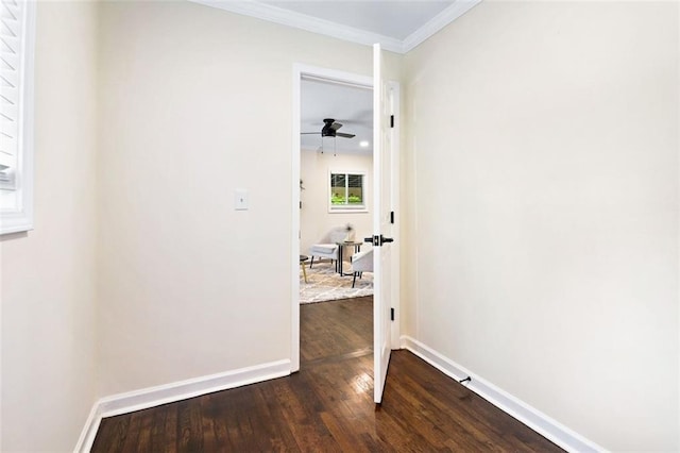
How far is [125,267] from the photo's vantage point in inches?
72.6

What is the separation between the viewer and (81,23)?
1.47 metres

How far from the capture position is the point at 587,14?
57.2 inches

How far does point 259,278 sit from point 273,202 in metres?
0.51

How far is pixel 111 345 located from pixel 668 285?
8.57 feet

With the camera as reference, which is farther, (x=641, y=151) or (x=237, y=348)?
(x=237, y=348)

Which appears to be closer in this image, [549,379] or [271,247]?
[549,379]

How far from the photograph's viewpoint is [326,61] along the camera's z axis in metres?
2.35

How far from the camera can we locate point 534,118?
1688mm

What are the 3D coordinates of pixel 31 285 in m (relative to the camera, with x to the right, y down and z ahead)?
(-0.93, 0.18, 0.99)

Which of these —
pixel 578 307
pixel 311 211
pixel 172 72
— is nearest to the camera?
pixel 578 307

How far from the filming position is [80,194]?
1501mm

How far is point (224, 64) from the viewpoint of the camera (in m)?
2.06

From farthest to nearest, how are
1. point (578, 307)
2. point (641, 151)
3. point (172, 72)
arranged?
point (172, 72)
point (578, 307)
point (641, 151)

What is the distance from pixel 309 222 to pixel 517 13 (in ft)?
18.8

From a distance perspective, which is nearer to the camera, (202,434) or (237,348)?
(202,434)

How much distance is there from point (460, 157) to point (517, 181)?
46 cm

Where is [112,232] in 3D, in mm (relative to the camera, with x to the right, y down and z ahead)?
(-1259, 32, 1810)

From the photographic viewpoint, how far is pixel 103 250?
179 centimetres

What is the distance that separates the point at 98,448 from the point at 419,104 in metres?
2.83

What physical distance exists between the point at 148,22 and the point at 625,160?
8.16 ft

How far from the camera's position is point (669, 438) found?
4.06 feet

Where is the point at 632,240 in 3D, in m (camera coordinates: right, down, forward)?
(1.18, 0.06, 1.32)
